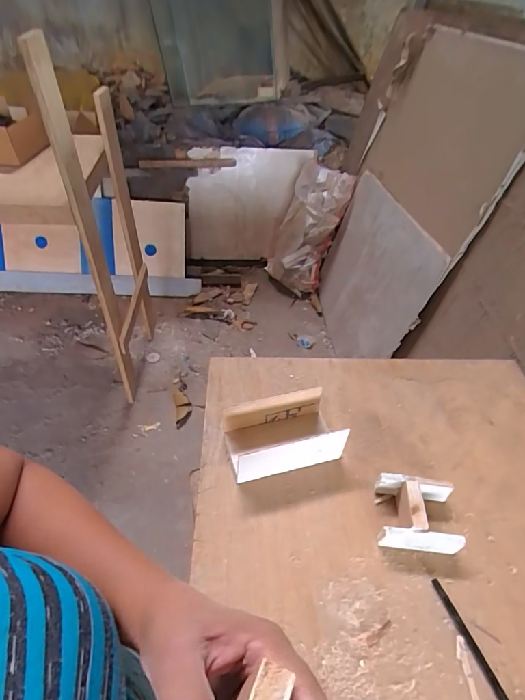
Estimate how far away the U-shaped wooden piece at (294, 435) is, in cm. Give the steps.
Endpoints: (230, 459), (349, 430)
Actual size ≈ 16.6 cm
Size in the image = √((349 - 230)² + (459 - 430)²) = 122 px
Focal length ≈ 400 px
Depth = focal length · actual size / size in the image = 400 · 16.6 / 122 = 54.4 cm
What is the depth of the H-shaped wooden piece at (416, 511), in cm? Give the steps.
Endpoints: (378, 541), (466, 541)
Actual size ≈ 10.4 cm
Size in the image = 466 - 378 = 88 px
Depth = focal length · actual size / size in the image = 400 · 10.4 / 88 = 47.3 cm
